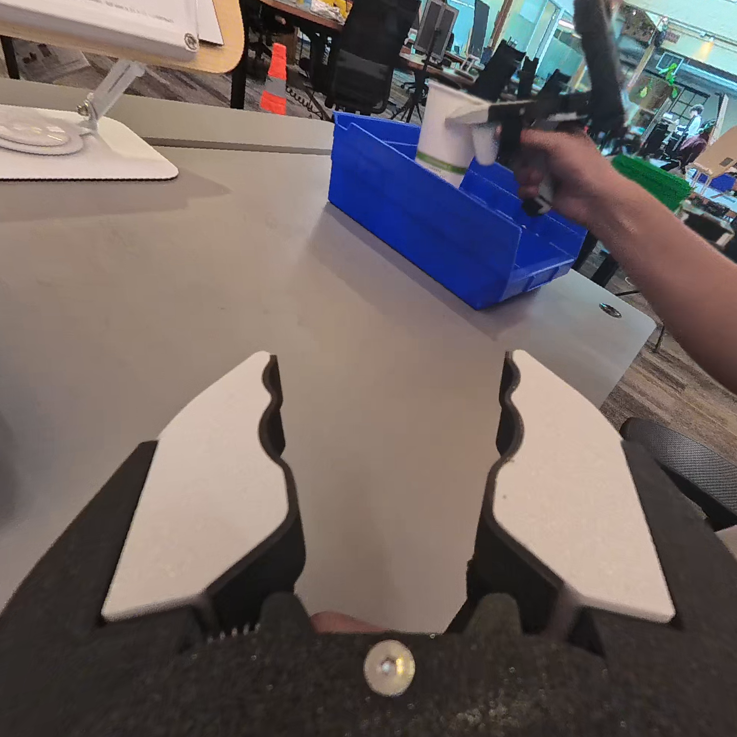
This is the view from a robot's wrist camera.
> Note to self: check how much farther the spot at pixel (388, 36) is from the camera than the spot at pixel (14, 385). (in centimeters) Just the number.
242.9
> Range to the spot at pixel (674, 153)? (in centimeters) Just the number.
346.1
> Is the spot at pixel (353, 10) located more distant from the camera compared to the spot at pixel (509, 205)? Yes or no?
Yes
